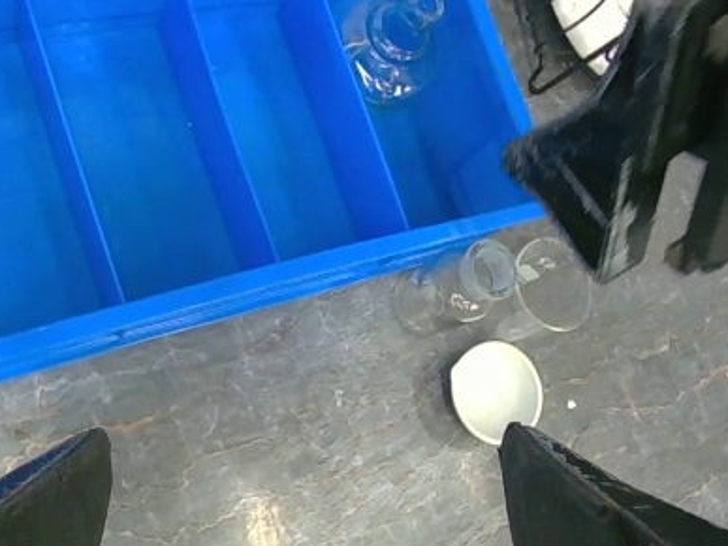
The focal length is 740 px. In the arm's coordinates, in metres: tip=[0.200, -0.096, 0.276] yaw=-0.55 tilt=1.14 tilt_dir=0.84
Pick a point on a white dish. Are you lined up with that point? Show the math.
White dish: at (493, 379)
Going straight down, the gripper lands at: (134, 492)
Offset right in the image ~ 0.220 m
Offset up in the image ~ 0.072 m
Image right, in the arm's axes = (cos(yaw), sin(yaw)) = (cos(-0.55), sin(-0.55)) = (0.853, -0.523)
Image up, in the arm's axes = (-sin(yaw), cos(yaw)) = (0.523, 0.853)
Move = offset right * image right + offset up * image up = 0.220 * (0.853, -0.523) + 0.072 * (0.523, 0.853) = (0.225, -0.054) m
Goal = tip + move = (0.200, -0.096) + (0.225, -0.054) = (0.425, -0.150) m
Distance to move = sqrt(0.225**2 + (-0.054)**2) = 0.231 m
Lined up (within 0.02 m)? 0.231 >= 0.02, so no
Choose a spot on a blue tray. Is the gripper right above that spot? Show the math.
Blue tray: at (111, 138)
Going straight down, the gripper lands at: (134, 492)
Offset right in the image ~ -0.023 m
Offset up in the image ~ 0.200 m
Image right, in the arm's axes = (cos(yaw), sin(yaw)) = (cos(-0.55), sin(-0.55)) = (0.853, -0.523)
Image up, in the arm's axes = (-sin(yaw), cos(yaw)) = (0.523, 0.853)
Move = offset right * image right + offset up * image up = -0.023 * (0.853, -0.523) + 0.200 * (0.523, 0.853) = (0.085, 0.183) m
Goal = tip + move = (0.200, -0.096) + (0.085, 0.183) = (0.285, 0.087) m
Distance to move = sqrt(0.085**2 + 0.183**2) = 0.202 m
Lined up (within 0.02 m)? 0.202 >= 0.02, so no
